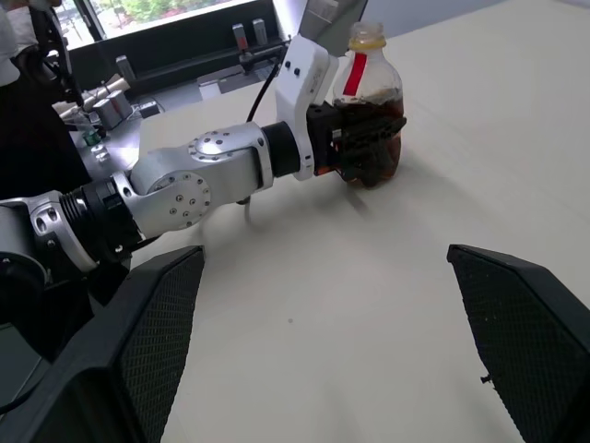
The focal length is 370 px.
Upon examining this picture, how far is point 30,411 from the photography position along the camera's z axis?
5.0 cm

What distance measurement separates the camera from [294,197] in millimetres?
408

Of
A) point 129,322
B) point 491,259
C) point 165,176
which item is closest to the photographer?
point 129,322

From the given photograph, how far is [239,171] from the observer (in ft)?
1.021

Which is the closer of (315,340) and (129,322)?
(129,322)

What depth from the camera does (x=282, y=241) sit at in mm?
364

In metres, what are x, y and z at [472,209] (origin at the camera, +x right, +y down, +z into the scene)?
(0.179, -0.012, 0.352)

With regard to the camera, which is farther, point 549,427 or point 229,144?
point 229,144

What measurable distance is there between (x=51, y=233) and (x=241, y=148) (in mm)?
158

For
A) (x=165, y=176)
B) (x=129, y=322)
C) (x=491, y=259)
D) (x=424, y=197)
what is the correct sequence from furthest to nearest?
1. (x=424, y=197)
2. (x=165, y=176)
3. (x=491, y=259)
4. (x=129, y=322)

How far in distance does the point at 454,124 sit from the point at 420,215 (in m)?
0.181

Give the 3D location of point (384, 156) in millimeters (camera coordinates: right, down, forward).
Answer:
(99, -67, 373)

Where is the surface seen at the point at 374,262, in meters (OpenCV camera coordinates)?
(0.077, 0.037, 0.327)

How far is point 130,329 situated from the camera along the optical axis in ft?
0.200

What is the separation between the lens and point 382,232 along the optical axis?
0.351 m

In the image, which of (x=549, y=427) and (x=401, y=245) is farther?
(x=401, y=245)

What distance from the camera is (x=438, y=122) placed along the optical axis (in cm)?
47.3

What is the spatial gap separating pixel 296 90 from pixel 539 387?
272 millimetres

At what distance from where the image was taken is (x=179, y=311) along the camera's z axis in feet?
0.269

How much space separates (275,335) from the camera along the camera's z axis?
29.0cm

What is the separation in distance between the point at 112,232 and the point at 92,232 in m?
0.014

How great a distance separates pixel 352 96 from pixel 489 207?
0.170 m

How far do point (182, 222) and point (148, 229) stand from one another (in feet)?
0.089
